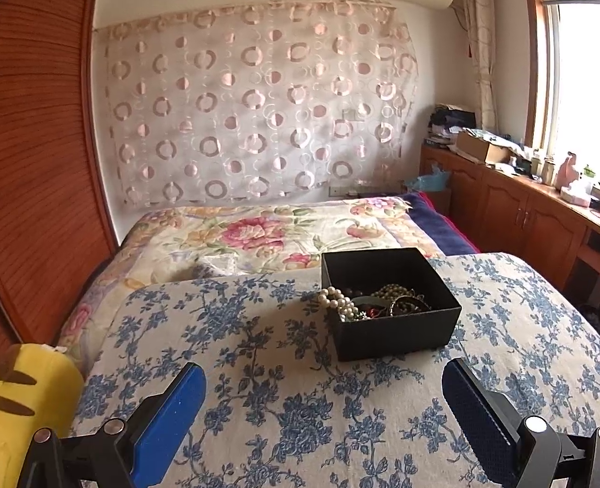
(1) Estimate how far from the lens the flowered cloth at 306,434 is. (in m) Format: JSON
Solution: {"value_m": 0.209}
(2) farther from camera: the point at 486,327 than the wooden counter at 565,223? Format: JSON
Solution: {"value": false}
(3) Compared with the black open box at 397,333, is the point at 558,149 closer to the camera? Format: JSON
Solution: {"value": false}
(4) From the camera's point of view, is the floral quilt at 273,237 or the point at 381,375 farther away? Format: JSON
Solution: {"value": "floral quilt at 273,237"}
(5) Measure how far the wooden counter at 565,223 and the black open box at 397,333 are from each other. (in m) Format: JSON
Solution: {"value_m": 1.314}
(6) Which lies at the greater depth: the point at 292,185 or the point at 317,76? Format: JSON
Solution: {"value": "point at 292,185"}
